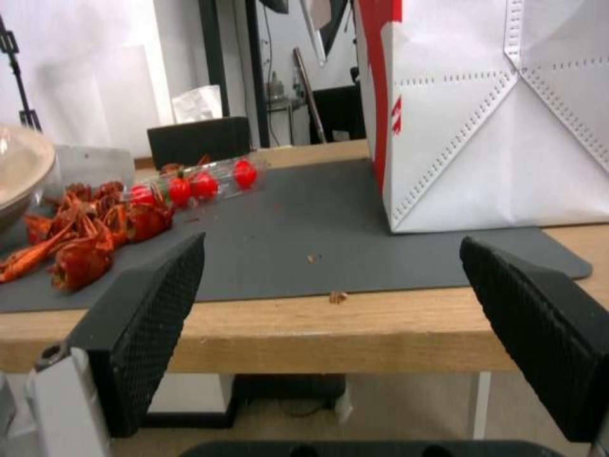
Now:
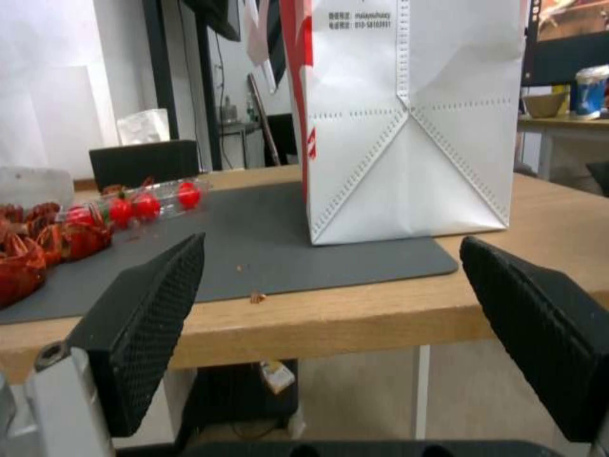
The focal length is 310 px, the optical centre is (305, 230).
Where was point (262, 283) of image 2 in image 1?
[339, 278]
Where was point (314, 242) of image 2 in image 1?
[394, 230]
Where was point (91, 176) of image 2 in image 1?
[149, 155]
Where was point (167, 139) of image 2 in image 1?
[220, 116]
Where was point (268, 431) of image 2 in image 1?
[314, 411]
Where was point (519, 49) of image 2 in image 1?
out of view
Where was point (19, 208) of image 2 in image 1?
[88, 187]
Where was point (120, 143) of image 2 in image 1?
[175, 121]
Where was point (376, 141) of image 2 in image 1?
[475, 111]
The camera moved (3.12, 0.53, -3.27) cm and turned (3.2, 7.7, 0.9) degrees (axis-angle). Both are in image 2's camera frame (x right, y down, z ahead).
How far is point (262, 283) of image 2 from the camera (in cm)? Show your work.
Match in image 1: (339, 278)
Lens distortion: small, but non-square pixels can throw off triangulation
Depth ≈ 26.0 cm
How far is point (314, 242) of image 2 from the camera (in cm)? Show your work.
Match in image 1: (394, 230)
Lens distortion: small
Without the rotation = (394, 230) rotated by (-3.2, -7.7, -0.9) degrees = (351, 246)
Disparity in x = 351 - 314 = 37 px
Pixels from centre = 351 - 305 = 46 px
Depth = (focal length * move right - pixels from centre * move ahead) / disparity = (310 * 3.12 - 46 * (-3.27)) / 37 = (967.2 - (-150.42)) / 37 = 1117.62 / 37 = 30.2 cm
